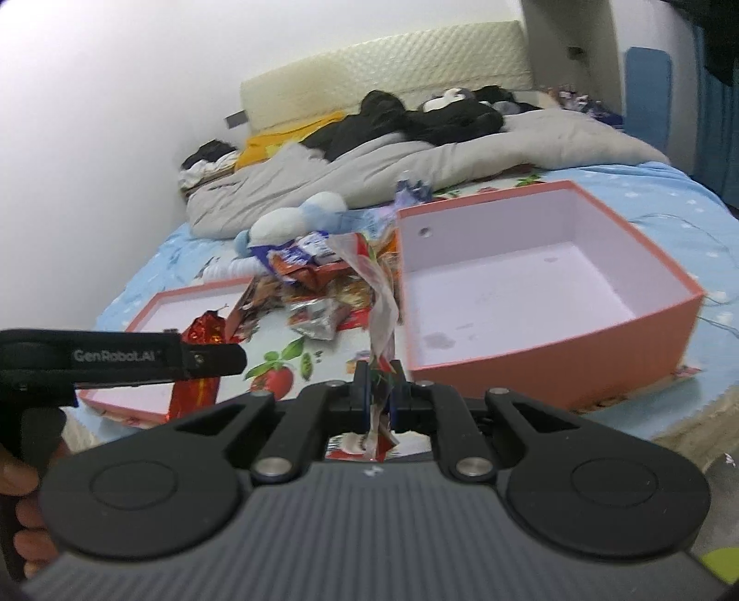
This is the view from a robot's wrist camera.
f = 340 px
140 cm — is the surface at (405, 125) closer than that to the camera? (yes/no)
yes
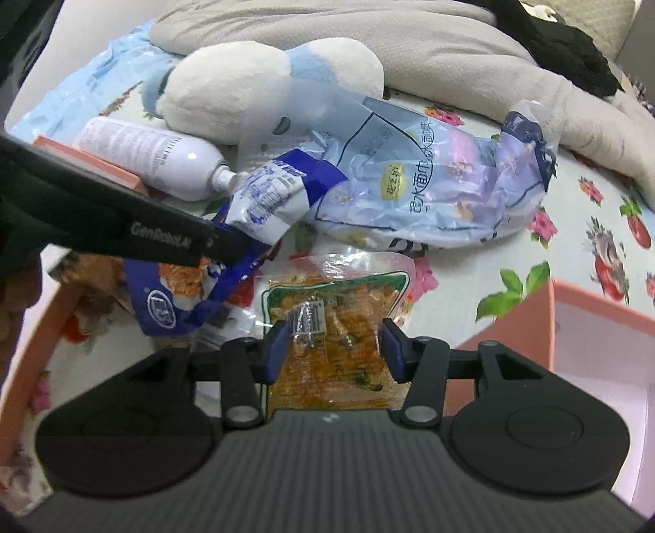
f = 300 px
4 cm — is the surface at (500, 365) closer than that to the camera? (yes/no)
no
